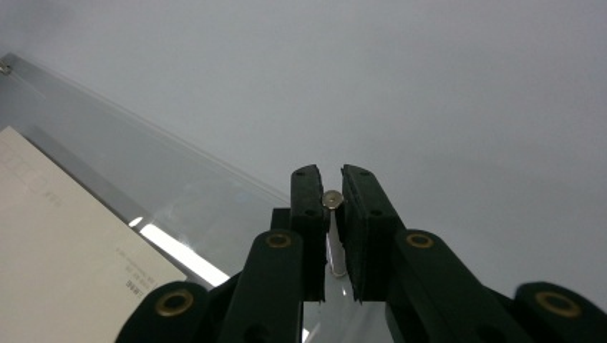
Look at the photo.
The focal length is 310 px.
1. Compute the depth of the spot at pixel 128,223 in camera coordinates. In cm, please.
Around 17cm.
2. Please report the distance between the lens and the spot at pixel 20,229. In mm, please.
I'd say 194mm.
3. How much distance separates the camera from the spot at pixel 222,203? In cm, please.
Close to 16cm.
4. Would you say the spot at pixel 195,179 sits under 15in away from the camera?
yep
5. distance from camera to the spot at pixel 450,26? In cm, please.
16cm from the camera.
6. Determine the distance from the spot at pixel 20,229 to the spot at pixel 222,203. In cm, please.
Roughly 14cm in a straight line.
